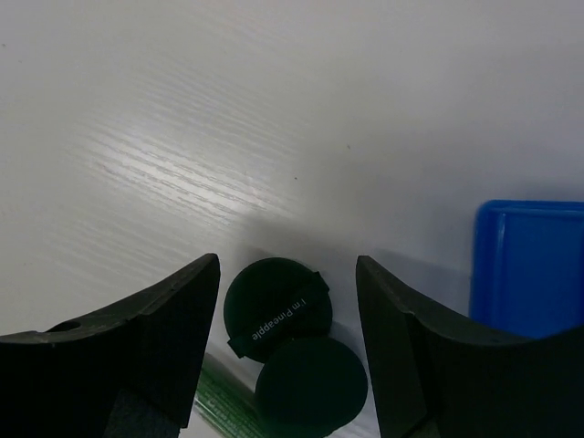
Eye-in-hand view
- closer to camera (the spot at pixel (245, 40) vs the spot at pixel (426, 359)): the spot at pixel (426, 359)
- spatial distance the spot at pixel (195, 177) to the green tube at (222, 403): 10.6 centimeters
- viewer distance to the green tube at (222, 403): 16.3 centimeters
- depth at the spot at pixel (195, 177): 17.3 centimeters
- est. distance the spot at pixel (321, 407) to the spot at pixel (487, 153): 13.8 centimeters
